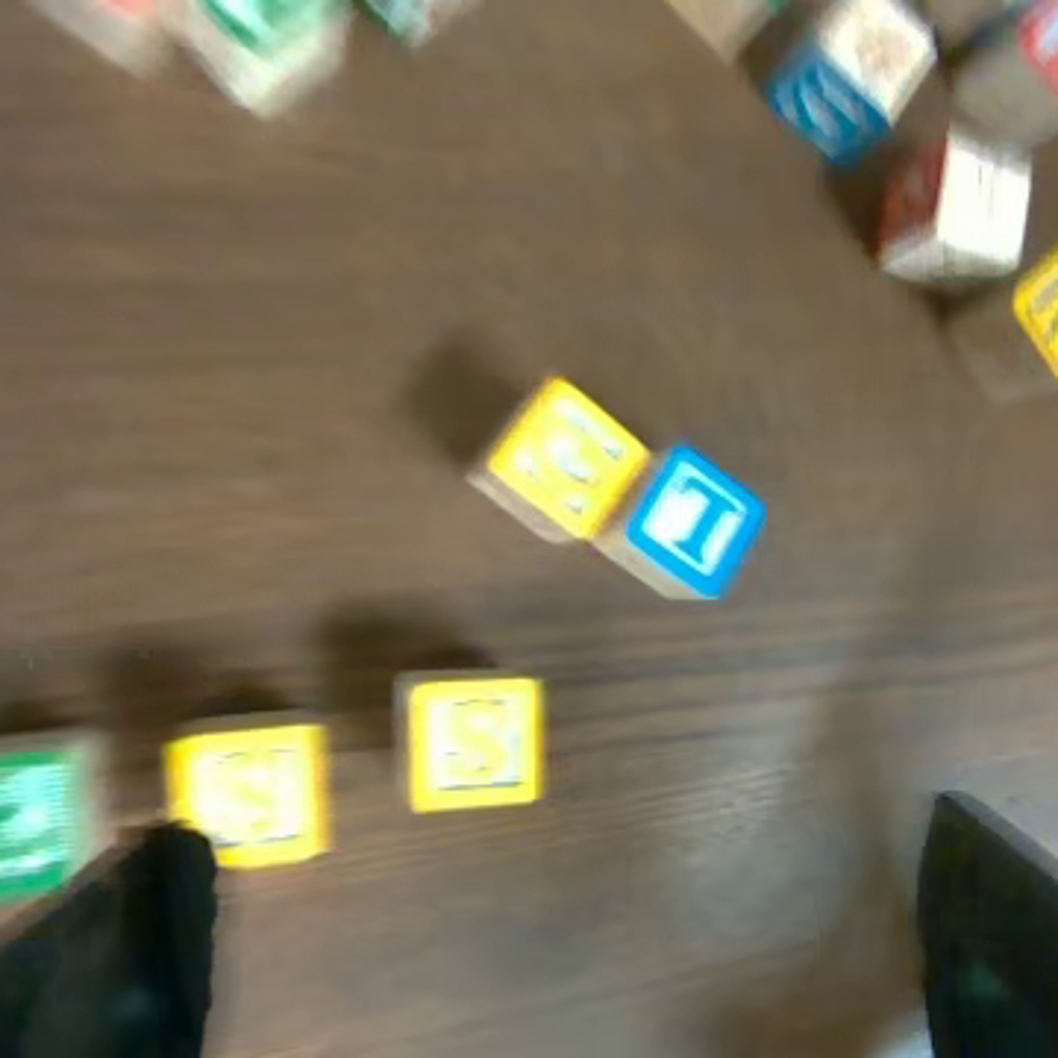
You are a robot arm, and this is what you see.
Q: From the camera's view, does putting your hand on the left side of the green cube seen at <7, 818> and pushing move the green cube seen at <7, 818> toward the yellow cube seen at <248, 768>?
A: yes
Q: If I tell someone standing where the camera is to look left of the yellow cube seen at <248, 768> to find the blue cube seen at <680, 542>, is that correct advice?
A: no
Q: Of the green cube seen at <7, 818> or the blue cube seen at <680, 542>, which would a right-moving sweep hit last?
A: the blue cube
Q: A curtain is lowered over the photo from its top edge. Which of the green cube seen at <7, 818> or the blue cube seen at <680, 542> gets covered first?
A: the blue cube
